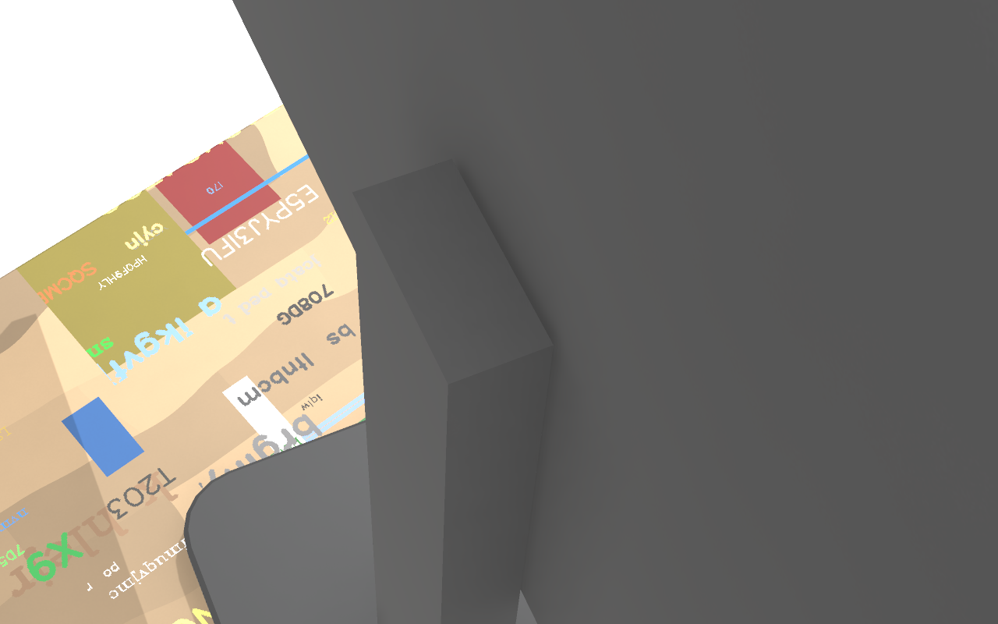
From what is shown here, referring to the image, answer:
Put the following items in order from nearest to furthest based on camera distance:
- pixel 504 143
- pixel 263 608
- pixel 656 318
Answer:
pixel 656 318, pixel 504 143, pixel 263 608

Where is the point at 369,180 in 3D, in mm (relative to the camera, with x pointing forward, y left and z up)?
(481, 38, 39)

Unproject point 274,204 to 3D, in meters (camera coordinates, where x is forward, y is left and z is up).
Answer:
(0.714, 0.098, 0.047)

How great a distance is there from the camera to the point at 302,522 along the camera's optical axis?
0.62 meters

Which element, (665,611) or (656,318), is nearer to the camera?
(656,318)

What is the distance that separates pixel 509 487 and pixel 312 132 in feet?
0.58

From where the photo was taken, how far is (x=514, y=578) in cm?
46.2

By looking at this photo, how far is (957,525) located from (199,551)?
44.2cm

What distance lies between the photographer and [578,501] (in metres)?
0.39

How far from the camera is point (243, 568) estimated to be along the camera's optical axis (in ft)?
2.01

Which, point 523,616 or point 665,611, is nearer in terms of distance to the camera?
point 665,611

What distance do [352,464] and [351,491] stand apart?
0.01 metres

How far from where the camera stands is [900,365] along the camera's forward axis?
0.701 feet

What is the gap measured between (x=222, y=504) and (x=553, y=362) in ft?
0.96

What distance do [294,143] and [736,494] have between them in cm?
47.8

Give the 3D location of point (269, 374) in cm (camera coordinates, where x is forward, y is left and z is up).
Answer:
(66.9, 9.4, -2.5)

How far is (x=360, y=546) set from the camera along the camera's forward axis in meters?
0.62

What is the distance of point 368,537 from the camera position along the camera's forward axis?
0.62m

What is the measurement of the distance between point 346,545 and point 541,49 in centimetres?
35.2

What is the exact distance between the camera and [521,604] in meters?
0.61

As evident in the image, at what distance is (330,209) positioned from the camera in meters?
0.71

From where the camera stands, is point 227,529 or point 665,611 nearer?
point 665,611

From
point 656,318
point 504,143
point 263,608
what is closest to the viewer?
point 656,318
